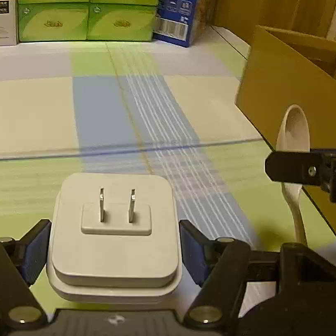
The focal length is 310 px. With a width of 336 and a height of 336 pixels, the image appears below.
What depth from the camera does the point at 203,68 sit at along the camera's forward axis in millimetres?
546

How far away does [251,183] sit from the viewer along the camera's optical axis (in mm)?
345

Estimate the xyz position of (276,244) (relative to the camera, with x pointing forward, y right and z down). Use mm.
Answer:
(285, 108, 74)

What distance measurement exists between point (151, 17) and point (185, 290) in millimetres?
513

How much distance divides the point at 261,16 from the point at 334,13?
0.355m

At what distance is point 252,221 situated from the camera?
0.302 meters

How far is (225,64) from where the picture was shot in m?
0.584

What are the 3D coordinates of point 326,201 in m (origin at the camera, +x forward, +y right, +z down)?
(0.315, 0.180, 0.039)

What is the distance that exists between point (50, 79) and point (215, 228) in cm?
31.9

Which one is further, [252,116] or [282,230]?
[252,116]

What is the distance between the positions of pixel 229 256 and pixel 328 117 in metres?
0.268

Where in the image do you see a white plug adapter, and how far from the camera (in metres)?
[116, 236], 0.126 metres

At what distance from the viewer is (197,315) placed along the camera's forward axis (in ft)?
0.211

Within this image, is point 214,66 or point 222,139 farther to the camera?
point 214,66

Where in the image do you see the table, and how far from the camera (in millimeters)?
(22, 111), 355 millimeters

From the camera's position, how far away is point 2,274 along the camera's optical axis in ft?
0.238

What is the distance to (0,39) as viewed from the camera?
1.558 feet

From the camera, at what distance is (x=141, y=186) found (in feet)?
0.478

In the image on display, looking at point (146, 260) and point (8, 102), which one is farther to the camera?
point (8, 102)
